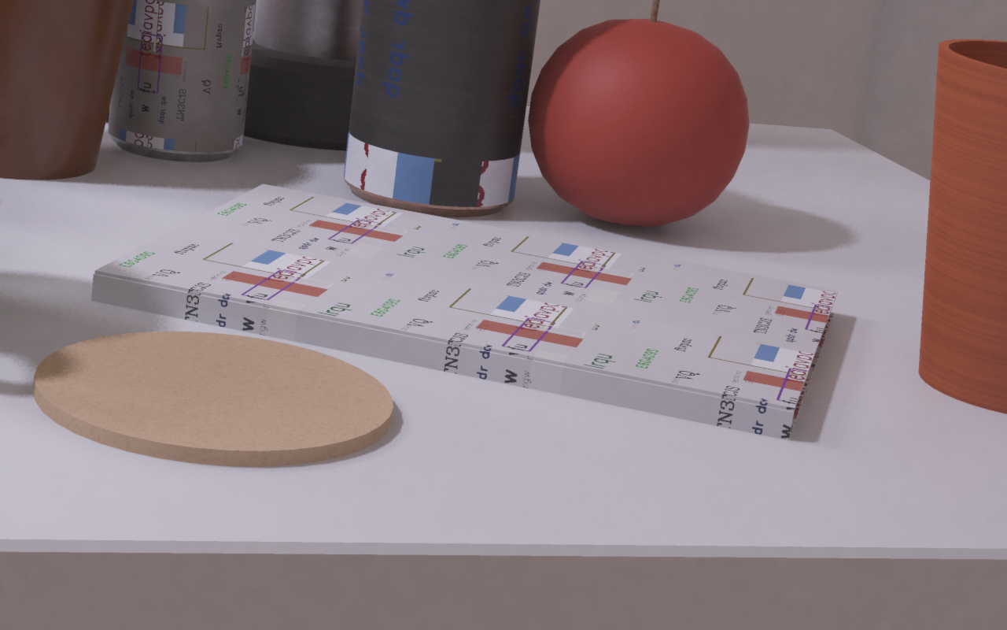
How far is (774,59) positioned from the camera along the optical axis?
4466 millimetres

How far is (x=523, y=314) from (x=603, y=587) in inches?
6.14

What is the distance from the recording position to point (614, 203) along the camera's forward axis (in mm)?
758

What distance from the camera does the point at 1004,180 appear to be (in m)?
0.589

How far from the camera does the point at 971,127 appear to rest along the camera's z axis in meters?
0.594

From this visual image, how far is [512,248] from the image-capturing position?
2.262ft

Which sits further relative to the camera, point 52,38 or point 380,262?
point 52,38

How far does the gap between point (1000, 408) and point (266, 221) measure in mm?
246

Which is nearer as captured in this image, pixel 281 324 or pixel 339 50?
pixel 281 324

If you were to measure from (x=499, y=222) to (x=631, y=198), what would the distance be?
5.0cm

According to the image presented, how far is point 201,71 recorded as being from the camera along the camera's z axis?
2.556 feet

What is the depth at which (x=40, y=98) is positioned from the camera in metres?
0.720

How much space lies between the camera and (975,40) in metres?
0.639

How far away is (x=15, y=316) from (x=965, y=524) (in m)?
0.268

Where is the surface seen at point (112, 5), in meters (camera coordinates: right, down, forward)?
(-0.139, -0.110, 0.726)

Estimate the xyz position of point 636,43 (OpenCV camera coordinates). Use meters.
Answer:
(0.049, -0.100, 0.750)

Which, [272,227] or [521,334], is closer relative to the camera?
[521,334]
